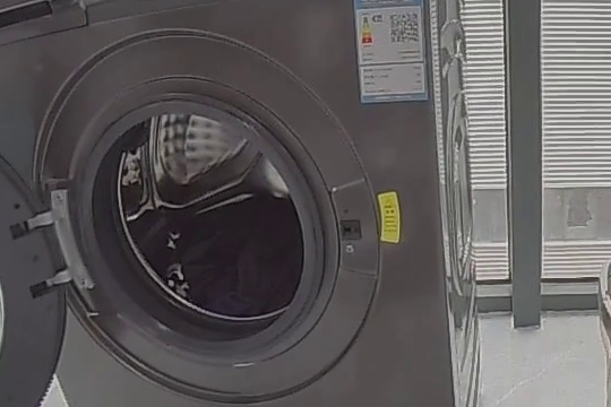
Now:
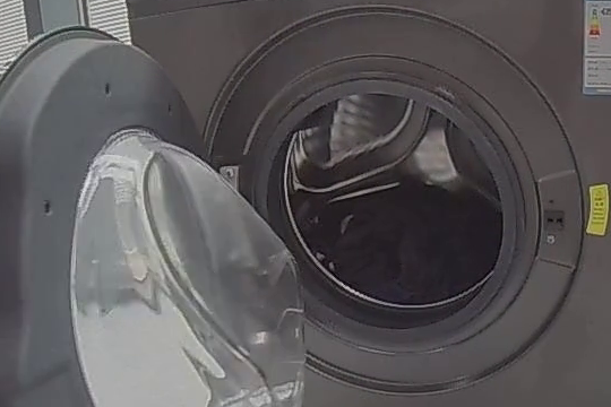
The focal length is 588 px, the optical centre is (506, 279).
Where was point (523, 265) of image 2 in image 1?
[329, 274]
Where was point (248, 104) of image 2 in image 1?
[69, 130]
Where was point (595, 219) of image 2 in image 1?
[388, 227]
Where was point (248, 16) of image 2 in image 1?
[61, 47]
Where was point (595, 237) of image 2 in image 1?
[390, 245]
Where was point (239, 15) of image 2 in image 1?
[53, 46]
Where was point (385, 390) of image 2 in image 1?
[220, 401]
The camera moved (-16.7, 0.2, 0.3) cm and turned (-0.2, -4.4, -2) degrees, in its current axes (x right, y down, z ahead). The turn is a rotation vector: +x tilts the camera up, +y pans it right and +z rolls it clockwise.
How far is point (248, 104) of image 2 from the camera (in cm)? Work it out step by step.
Same point in image 1: (69, 130)
Lens distortion: too large to triangulate
Depth ≈ 60.5 cm
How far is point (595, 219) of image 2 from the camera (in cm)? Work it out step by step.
Same point in image 1: (388, 227)
Lens distortion: small
Corrected for the turn = (388, 227) rotated by (0.2, 4.4, 2) degrees = (436, 222)
Parallax in x = 436 − 595 = -159 px
Pixels from centre = 436 − 506 = -70 px
Depth = (focal length × move right − pixels from centre × move ahead) ÷ parallax = (588 × (-16.7) − (-70) × 0.3) ÷ (-159) = (-9819.6 − (-21)) ÷ (-159) = -9798.6 ÷ (-159) = 61.6 cm
